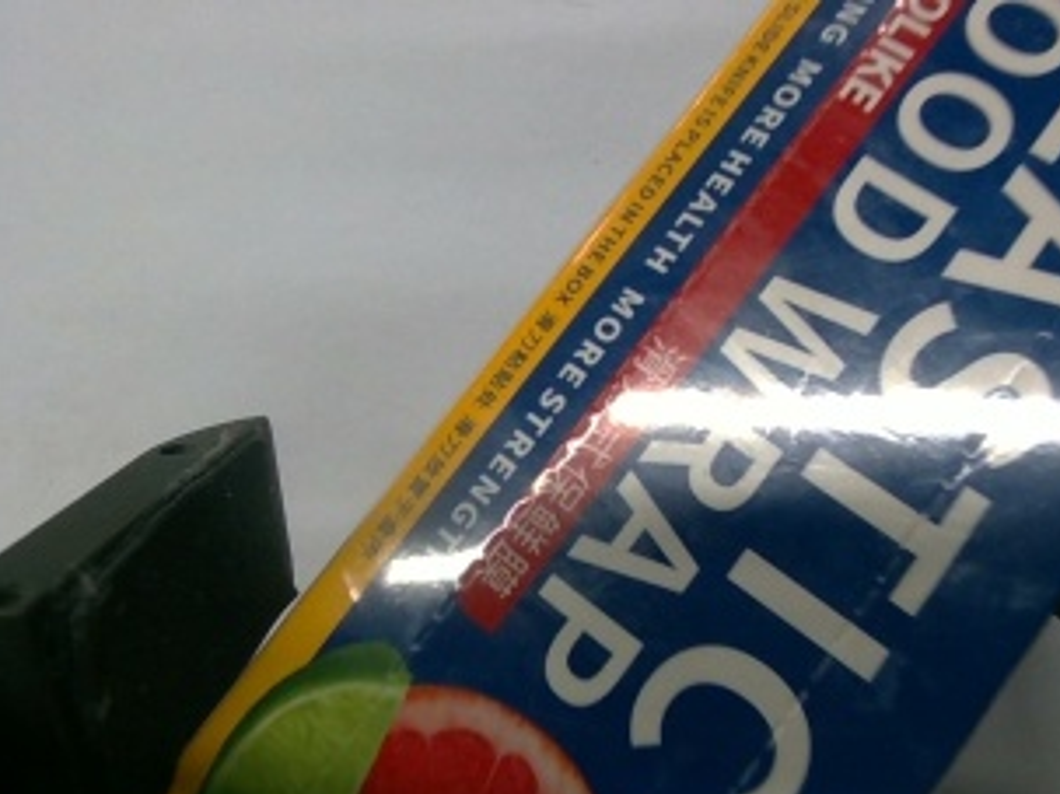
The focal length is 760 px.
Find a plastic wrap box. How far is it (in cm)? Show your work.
Position in the image: (858, 438)
Endpoints: (565, 269), (1031, 638)
Size in the image = √((1031 - 565)² + (638 - 269)²) = 594 px
True size ≈ 5.1 cm
Distance from the camera = focal length × true size / size in the image = 760 × 5.1 / 594 = 6.5 cm
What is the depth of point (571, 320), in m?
0.070
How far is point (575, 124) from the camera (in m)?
0.136
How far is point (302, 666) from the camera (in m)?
0.061
